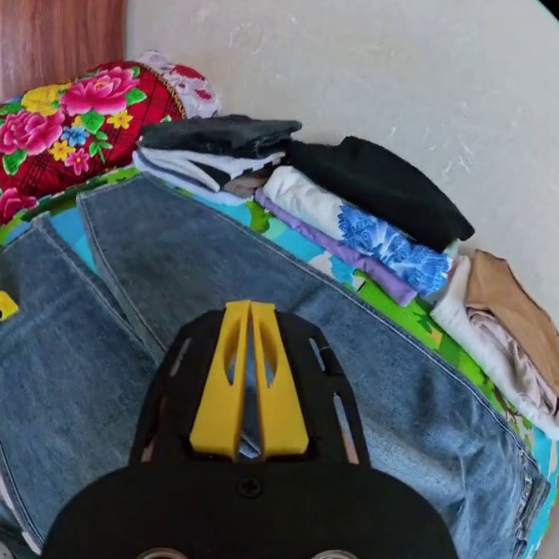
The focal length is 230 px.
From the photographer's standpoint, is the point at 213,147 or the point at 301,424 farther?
the point at 213,147

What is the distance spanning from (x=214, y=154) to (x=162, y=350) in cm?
40.5

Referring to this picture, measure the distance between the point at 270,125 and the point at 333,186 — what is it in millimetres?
258

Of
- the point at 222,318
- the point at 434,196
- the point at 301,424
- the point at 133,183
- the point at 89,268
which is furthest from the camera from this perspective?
the point at 133,183

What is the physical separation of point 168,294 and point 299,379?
27.3 cm

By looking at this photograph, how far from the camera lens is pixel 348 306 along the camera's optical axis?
0.35 meters

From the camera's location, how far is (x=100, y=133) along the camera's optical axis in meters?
0.47

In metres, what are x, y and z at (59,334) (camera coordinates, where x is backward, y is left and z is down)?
(-0.221, 0.296, 0.067)

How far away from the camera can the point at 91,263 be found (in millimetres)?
313

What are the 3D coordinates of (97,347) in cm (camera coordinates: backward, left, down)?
(-22.6, 22.7, 8.1)

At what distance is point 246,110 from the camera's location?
0.73m

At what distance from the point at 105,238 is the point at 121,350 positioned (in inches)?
9.56

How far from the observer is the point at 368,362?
0.916 feet

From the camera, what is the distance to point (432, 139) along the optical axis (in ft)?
1.61

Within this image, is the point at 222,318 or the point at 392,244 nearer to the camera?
the point at 222,318

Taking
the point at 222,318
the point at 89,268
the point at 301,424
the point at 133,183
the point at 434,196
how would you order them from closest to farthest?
the point at 301,424 → the point at 222,318 → the point at 89,268 → the point at 434,196 → the point at 133,183

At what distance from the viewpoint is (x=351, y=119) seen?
0.58 meters

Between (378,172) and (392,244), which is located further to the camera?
(378,172)

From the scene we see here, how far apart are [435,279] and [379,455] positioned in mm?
258

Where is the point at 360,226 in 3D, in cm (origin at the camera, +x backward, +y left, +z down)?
(-36.3, -12.9, -8.5)

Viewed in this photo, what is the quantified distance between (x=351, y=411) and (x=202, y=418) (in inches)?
1.85

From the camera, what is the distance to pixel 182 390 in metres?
0.07

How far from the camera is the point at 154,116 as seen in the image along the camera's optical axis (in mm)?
559
